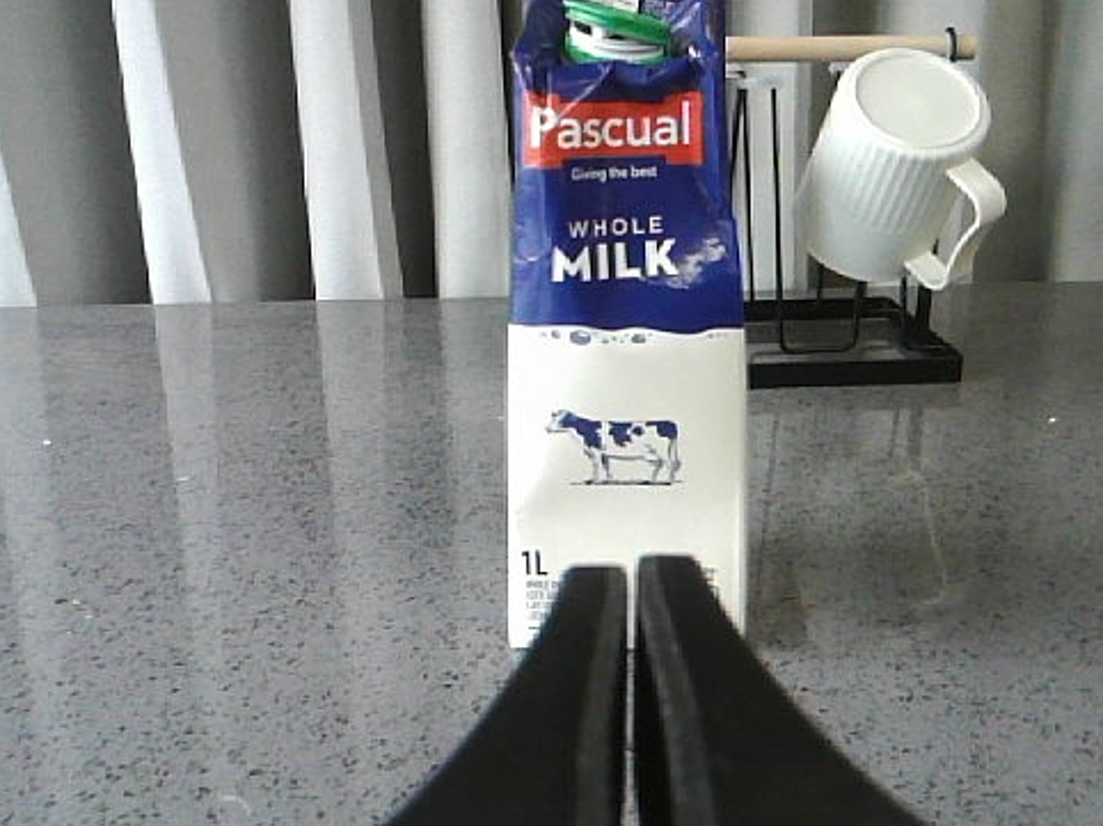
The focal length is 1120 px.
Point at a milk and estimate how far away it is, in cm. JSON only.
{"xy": [625, 312], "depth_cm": 31.2}
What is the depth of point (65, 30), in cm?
72.9
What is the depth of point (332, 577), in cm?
40.3
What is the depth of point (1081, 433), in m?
0.537
